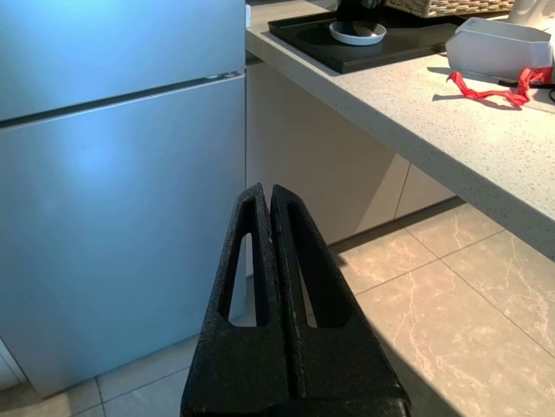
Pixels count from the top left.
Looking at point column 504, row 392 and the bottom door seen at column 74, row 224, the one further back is point column 504, row 392.
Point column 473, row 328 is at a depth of 52.7 in.
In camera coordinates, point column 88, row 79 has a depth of 26.7 in.
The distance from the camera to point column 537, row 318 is 54.1 in.
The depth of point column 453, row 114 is 23.8 in.
